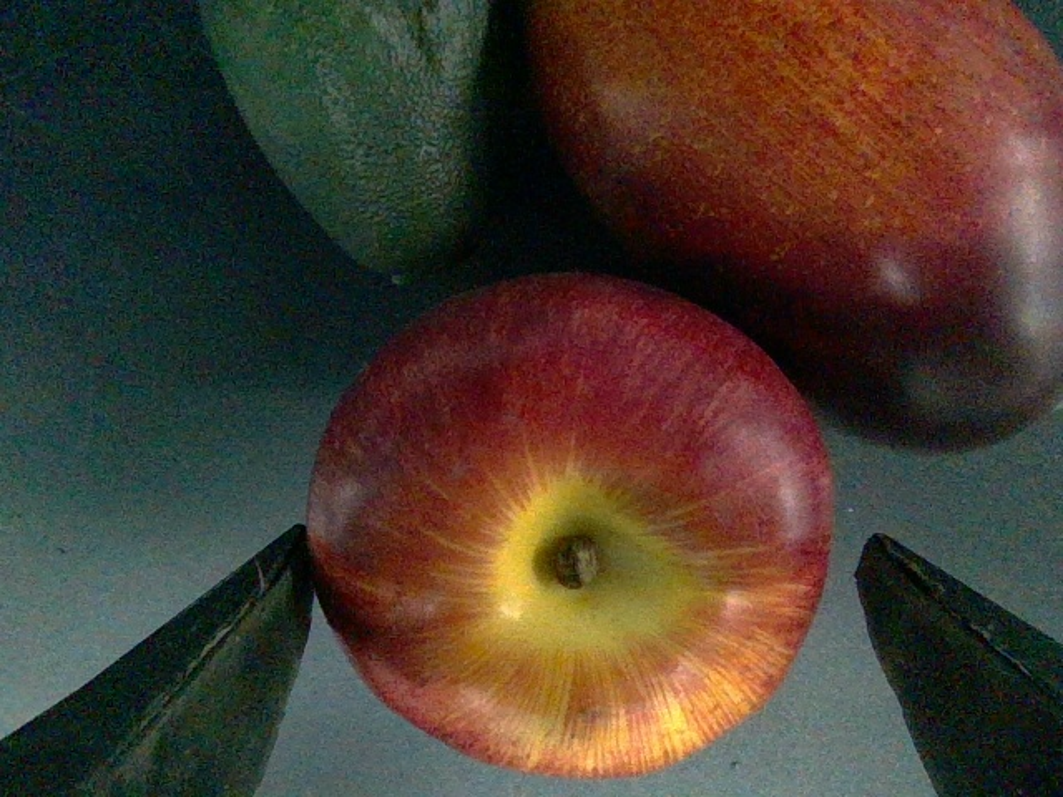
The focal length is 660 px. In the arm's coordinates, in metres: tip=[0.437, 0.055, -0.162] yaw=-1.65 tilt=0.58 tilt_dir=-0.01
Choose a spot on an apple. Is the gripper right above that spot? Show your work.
Apple: pixel (573, 523)
Where the gripper would land: (583, 554)
Offset right in the image ≈ -0.003 m
Offset up in the image ≈ 0.007 m
Image right, in the arm's axes = (cos(yaw), sin(yaw)) = (cos(-1.65), sin(-1.65)) = (-0.079, -0.997)
Image up, in the arm's axes = (-sin(yaw), cos(yaw)) = (0.997, -0.079)
Move = offset right · image right + offset up · image up = -0.003 · (-0.079, -0.997) + 0.007 · (0.997, -0.079) = (0.007, 0.002) m
Goal = tip + move = (0.437, 0.055) + (0.007, 0.002) = (0.444, 0.057) m
Length of the move = √(0.007² + 0.002²) = 0.007 m
Lined up (within 0.02 m)? 0.007 < 0.02, so yes
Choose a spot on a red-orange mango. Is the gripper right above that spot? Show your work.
Red-orange mango: pixel (798, 185)
Where the gripper would land: (583, 554)
Offset right in the image ≈ 0.027 m
Offset up in the image ≈ 0.052 m
Image right, in the arm's axes = (cos(yaw), sin(yaw)) = (cos(-1.65), sin(-1.65)) = (-0.079, -0.997)
Image up, in the arm's axes = (-sin(yaw), cos(yaw)) = (0.997, -0.079)
Move = offset right · image right + offset up · image up = 0.027 · (-0.079, -0.997) + 0.052 · (0.997, -0.079) = (0.050, -0.031) m
Goal = tip + move = (0.437, 0.055) + (0.050, -0.031) = (0.487, 0.024) m
Length of the move = √(0.050² + (-0.031)²) = 0.059 m
Lined up (within 0.02 m)? 0.059 ≥ 0.02, so no
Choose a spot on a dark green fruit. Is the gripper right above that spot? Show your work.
Dark green fruit: pixel (357, 117)
Where the gripper would land: (583, 554)
Offset right in the image ≈ -0.035 m
Offset up in the image ≈ 0.064 m
Image right, in the arm's axes = (cos(yaw), sin(yaw)) = (cos(-1.65), sin(-1.65)) = (-0.079, -0.997)
Image up, in the arm's axes = (-sin(yaw), cos(yaw)) = (0.997, -0.079)
Move = offset right · image right + offset up · image up = -0.035 · (-0.079, -0.997) + 0.064 · (0.997, -0.079) = (0.067, 0.030) m
Goal = tip + move = (0.437, 0.055) + (0.067, 0.030) = (0.504, 0.085) m
Length of the move = √(0.067² + 0.030²) = 0.073 m
Lined up (within 0.02 m)? 0.073 ≥ 0.02, so no
